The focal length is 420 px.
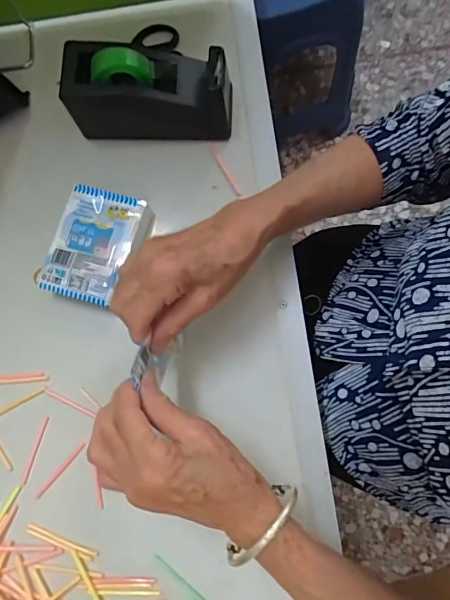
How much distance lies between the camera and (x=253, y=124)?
1.413 ft

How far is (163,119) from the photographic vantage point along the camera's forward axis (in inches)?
15.82

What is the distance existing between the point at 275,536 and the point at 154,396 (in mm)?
116

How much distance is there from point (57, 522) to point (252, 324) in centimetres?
24.9

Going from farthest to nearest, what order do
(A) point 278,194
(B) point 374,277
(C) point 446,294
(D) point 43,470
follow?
1. (B) point 374,277
2. (D) point 43,470
3. (A) point 278,194
4. (C) point 446,294

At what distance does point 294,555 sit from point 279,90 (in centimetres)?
114.4

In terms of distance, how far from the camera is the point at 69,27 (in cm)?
45.6

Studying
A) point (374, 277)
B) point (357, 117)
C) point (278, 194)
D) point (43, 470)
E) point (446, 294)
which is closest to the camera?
point (446, 294)

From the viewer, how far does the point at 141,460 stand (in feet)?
0.81

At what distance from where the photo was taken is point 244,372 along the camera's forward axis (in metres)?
0.40

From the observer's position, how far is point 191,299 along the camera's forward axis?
0.31 m

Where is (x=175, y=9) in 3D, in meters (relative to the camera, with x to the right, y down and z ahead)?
(-0.052, -0.308, 0.449)

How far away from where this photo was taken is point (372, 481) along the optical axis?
0.45 m

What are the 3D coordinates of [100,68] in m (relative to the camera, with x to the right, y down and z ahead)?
(-0.106, -0.197, 0.360)

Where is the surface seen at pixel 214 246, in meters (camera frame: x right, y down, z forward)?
(-0.007, -0.037, 0.298)

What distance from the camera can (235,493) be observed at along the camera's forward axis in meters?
0.26

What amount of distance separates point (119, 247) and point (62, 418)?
168 millimetres

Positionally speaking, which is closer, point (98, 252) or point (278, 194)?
point (278, 194)

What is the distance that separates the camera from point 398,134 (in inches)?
13.92

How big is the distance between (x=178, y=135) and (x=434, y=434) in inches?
13.73

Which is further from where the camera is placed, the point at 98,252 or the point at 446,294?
the point at 98,252

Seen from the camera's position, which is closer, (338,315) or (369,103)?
(338,315)

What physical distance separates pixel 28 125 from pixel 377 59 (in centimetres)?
105.5
